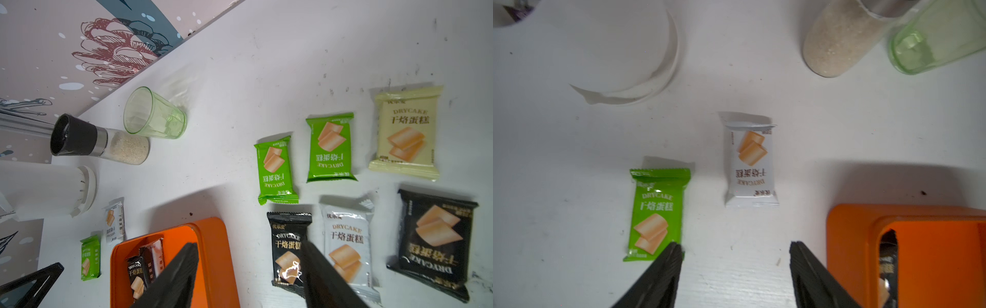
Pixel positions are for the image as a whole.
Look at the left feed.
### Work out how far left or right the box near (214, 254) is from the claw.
4.2 centimeters to the left, roughly.

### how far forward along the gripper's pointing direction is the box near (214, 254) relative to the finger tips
Looks like 8.0 centimeters.

